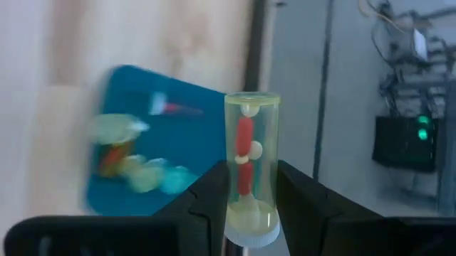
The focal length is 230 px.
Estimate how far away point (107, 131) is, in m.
0.223
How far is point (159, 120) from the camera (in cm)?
27.0
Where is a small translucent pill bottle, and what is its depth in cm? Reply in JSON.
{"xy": [252, 227], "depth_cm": 9.4}
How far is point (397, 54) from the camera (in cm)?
241.6
